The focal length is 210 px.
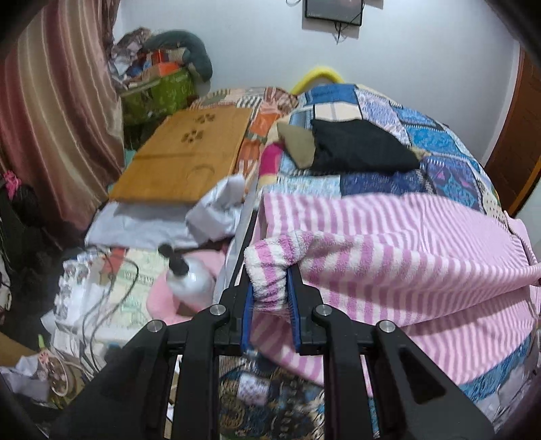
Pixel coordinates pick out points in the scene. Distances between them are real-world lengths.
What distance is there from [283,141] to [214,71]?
1339 mm

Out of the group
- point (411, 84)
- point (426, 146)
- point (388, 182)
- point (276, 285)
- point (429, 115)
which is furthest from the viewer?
point (429, 115)

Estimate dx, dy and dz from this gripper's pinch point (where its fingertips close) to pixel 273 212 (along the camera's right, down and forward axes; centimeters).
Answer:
(0.3, -4.2, 9.3)

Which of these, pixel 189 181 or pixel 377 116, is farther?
pixel 377 116

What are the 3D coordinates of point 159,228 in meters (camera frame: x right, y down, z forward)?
(-0.267, 0.024, 0.446)

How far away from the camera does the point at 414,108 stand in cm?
128.6

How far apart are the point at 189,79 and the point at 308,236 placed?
1.651 metres

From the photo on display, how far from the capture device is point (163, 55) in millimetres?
949

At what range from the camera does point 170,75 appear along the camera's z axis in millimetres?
991

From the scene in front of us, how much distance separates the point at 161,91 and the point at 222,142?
0.949 meters

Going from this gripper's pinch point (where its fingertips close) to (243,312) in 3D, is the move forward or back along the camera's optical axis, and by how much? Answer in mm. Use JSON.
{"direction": "back", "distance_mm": 54}

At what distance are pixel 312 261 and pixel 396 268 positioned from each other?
0.179ft

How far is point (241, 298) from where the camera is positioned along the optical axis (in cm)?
8.4

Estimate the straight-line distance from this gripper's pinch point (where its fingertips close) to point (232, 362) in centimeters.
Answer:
11.0

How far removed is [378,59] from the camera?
105.3 cm

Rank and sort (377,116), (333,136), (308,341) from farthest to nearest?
(377,116)
(333,136)
(308,341)

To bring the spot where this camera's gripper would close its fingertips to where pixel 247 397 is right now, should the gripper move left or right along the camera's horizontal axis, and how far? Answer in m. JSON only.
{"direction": "left", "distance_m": 0.021}

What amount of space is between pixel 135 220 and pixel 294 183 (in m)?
0.425

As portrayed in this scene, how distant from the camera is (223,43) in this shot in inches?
42.87

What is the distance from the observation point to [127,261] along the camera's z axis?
397 mm

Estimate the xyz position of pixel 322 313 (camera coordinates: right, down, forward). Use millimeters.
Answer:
(20, 36, 71)

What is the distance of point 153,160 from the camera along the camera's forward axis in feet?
1.636

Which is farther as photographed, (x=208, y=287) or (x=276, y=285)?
(x=208, y=287)

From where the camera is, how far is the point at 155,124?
1.236m

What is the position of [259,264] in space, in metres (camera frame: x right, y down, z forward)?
(-0.006, 0.023, 0.103)

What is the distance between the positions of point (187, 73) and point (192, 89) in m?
0.145

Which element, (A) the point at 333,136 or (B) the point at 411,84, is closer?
(A) the point at 333,136
